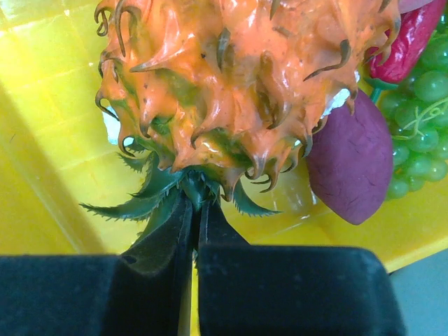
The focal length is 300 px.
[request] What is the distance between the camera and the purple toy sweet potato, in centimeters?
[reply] Depth: 17.0cm.
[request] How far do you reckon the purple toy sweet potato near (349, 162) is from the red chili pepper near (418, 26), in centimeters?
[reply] About 7.9cm.
